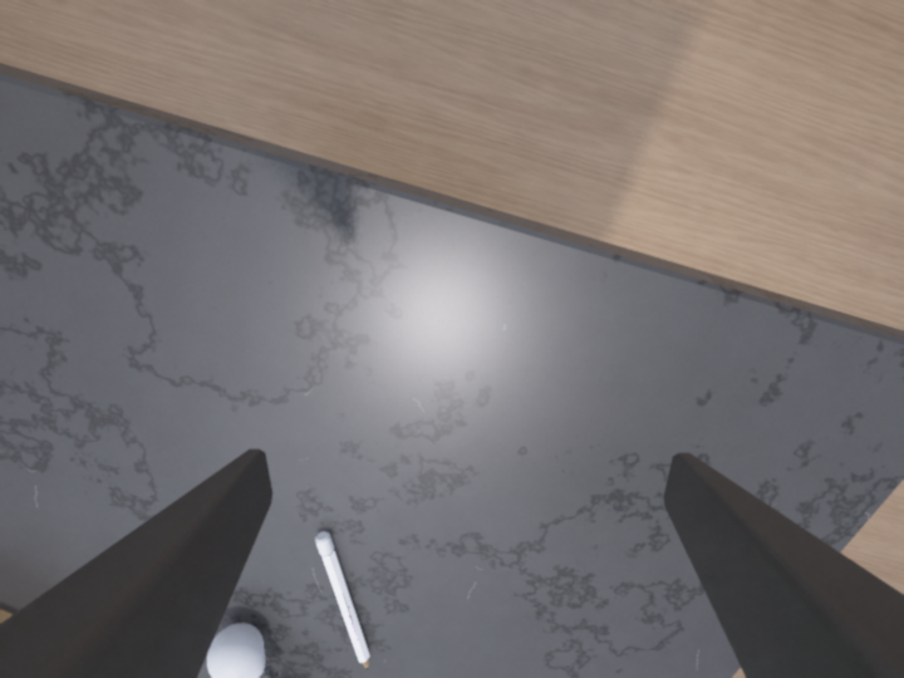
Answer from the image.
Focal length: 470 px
**Question:** How far laterally do the gripper fingers have to travel to be aligned with the pencil seen at (342, 595)?
(A) left 0.064m (B) right 0.064m
**Answer:** (A) left 0.064m

**Question:** does the tool need to go right to center on the bulb seen at (239, 654)
(A) No (B) Yes
**Answer:** (A) No

**Question:** How long is a straight line from the fingertips to the point at (87, 325)?
(A) 0.821m (B) 0.392m (C) 1.720m (D) 0.187m
**Answer:** (D) 0.187m

**Question:** Q: how far are the fingertips from the point at (132, 425)?
(A) 0.281m (B) 0.191m
**Answer:** (B) 0.191m

